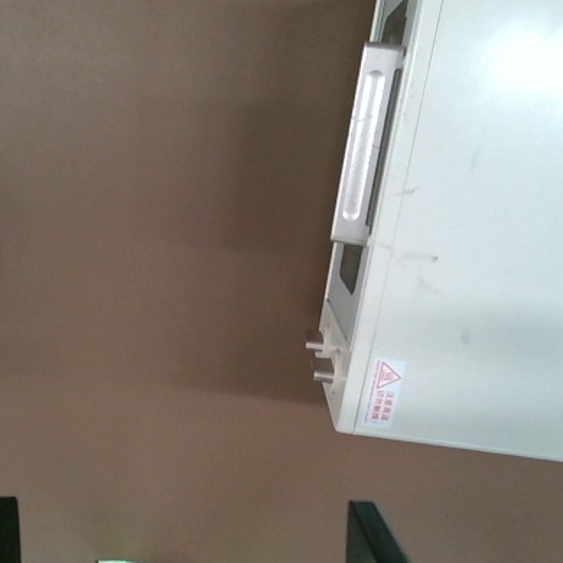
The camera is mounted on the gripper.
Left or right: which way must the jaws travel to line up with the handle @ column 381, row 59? right
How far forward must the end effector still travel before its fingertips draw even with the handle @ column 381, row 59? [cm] 23.6
